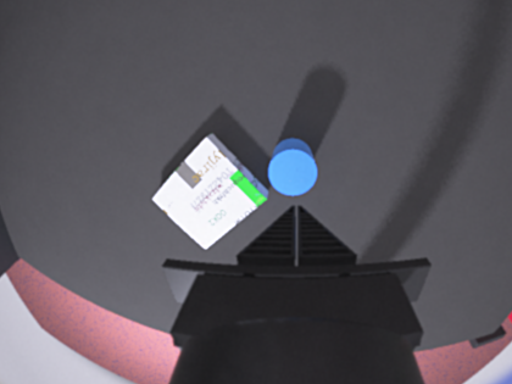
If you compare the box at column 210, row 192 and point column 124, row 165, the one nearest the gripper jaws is the box at column 210, row 192.
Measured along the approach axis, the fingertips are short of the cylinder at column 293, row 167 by 0.109m.
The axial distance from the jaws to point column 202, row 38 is 0.165m.
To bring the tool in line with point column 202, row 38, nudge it left.
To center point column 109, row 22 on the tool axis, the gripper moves 0.282m to the left and 0.216m up.
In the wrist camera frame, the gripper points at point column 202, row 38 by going up.
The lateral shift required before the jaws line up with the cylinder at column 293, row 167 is 0.003m to the left.
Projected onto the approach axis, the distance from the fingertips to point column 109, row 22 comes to 0.161m.
